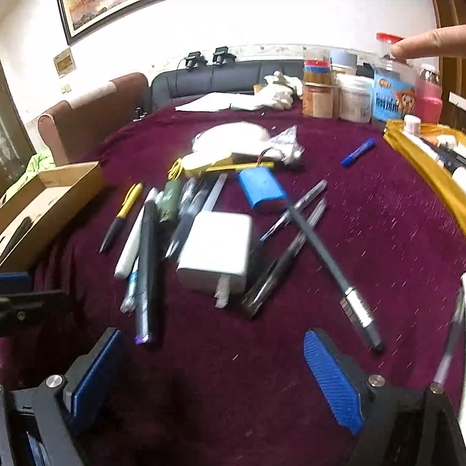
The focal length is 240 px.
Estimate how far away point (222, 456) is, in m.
0.100
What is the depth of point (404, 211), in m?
0.200
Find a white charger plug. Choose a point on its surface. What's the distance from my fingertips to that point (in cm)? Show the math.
Where the fingertips would meet: at (217, 328), depth ≈ 12.9 cm
White charger plug: at (216, 250), depth ≈ 16.6 cm
Forward = object depth − fingertip depth = 16.6 − 12.9 = 3.7 cm
Right of the fingertips ≈ 0.0 cm
Down from the fingertips ≈ -4.5 cm
Distance = √(forward² + right² + down²) = √(3.7² + 0.0² + (-4.5)²) = 5.8 cm
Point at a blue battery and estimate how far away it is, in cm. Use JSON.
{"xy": [261, 187], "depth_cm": 22.6}
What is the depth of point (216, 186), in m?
0.259
